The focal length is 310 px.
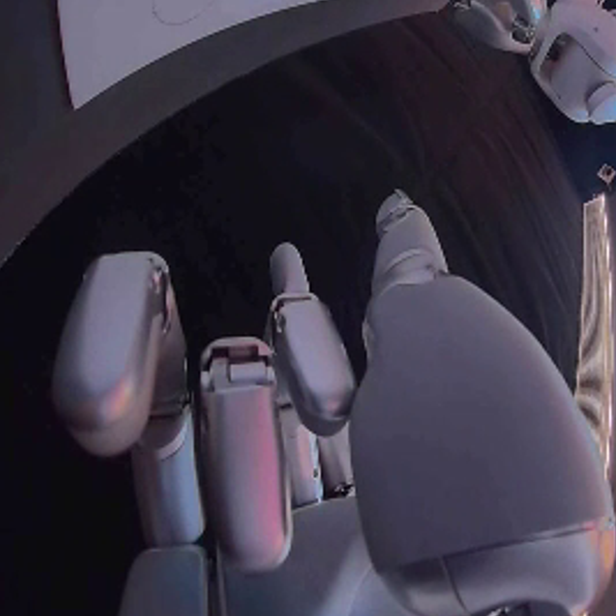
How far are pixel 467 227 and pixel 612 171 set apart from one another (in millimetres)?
2738

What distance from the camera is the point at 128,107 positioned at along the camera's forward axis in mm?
222

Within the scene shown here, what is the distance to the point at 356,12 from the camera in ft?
1.26

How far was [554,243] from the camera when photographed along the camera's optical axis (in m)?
1.43

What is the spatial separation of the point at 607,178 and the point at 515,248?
237.1cm

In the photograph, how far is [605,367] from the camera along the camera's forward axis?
1.20 meters

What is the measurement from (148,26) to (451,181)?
0.96 metres

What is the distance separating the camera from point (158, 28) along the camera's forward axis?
177mm

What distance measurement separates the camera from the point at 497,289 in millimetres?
954

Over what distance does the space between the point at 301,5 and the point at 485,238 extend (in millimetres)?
946

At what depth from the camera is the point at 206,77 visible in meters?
0.28

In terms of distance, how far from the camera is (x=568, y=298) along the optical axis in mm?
1414

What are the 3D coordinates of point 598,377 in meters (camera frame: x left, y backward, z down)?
(-1.606, -1.212, 0.318)

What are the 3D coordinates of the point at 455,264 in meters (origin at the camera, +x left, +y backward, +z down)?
(-0.428, -0.834, -0.106)

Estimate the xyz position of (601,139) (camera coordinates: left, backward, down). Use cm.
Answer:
(-265.1, -186.6, -132.4)

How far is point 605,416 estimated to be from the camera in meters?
1.05

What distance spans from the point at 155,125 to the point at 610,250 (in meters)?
2.87

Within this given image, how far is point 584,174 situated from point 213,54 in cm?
346.8
